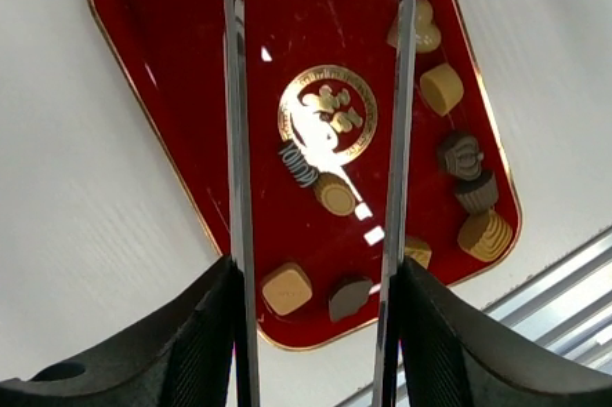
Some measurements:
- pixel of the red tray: (162, 21)
